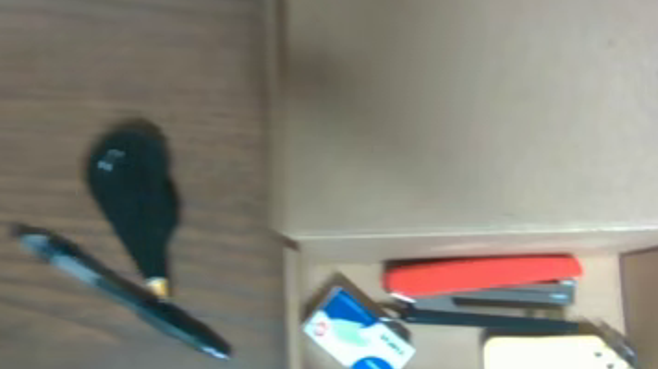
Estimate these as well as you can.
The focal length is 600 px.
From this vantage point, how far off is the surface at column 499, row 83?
25.7 cm

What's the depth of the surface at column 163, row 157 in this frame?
33.5 cm

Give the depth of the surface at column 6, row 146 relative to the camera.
33.6 cm

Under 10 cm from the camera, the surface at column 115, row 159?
No

